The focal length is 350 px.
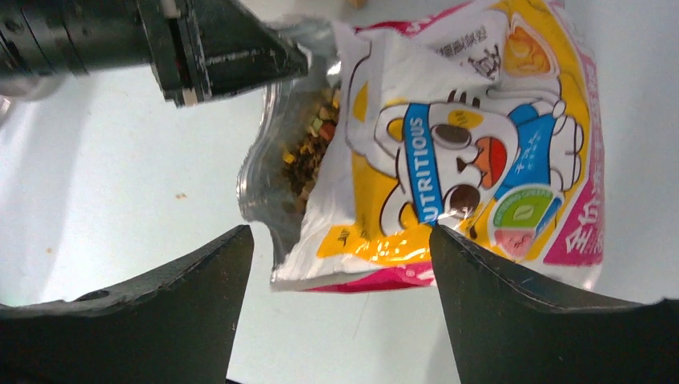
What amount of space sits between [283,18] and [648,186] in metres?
0.46

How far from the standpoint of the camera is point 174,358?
0.08 m

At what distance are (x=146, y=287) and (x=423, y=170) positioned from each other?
172mm

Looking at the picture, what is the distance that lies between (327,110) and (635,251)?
37.8 cm

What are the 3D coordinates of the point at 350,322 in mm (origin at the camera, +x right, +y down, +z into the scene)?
(9, 154, 409)

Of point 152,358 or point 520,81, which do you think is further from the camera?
point 520,81

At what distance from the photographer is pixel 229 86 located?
0.22 m

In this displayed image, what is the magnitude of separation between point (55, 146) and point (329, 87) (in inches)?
15.27

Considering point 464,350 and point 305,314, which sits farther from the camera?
point 305,314

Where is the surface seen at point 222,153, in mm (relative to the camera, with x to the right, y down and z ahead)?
(-146, -49, 418)

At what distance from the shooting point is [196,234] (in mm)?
422

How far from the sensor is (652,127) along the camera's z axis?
14.94 inches

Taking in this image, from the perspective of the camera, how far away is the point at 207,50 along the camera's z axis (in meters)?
0.20

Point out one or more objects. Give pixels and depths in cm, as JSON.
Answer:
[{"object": "bag", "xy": [480, 152], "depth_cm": 22.4}]

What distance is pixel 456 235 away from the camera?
13.0 centimetres

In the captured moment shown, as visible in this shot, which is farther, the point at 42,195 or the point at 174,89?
the point at 42,195

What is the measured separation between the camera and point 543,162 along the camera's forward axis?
234mm

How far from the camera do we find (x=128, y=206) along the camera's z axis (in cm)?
42.9
